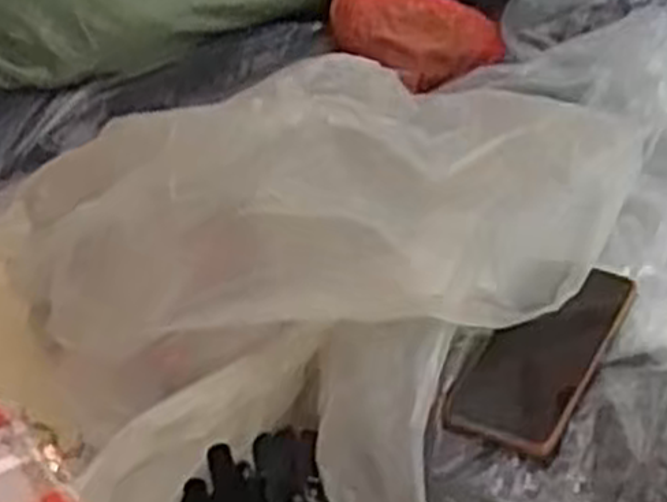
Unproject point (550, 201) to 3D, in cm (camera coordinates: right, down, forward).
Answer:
(15.8, -3.6, 77.7)

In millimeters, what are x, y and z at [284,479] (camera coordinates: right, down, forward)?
(-35, 166, 804)

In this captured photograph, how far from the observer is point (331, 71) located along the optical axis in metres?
0.82

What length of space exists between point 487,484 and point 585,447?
0.221 feet

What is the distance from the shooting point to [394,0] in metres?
1.14

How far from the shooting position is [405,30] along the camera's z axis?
3.730ft

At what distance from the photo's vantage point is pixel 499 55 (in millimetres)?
1100

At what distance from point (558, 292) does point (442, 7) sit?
458mm

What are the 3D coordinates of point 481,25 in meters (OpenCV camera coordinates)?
(0.152, -0.231, 1.090)

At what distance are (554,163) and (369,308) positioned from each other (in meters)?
0.17

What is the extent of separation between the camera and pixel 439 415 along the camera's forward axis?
73.0cm

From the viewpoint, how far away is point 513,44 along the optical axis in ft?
3.50

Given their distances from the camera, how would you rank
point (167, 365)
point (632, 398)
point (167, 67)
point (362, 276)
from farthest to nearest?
point (167, 67) > point (167, 365) > point (362, 276) > point (632, 398)

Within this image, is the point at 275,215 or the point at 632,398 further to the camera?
the point at 275,215

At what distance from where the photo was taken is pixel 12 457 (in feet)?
0.99

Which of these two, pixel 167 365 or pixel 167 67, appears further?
pixel 167 67

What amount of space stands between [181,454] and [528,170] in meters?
0.34

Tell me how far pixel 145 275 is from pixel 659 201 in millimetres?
416

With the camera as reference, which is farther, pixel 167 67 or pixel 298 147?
pixel 167 67

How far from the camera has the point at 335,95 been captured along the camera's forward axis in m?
0.80

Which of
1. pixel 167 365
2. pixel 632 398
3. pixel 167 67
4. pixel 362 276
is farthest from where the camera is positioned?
pixel 167 67

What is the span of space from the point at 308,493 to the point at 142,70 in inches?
23.97

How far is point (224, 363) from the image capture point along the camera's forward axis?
0.83 metres
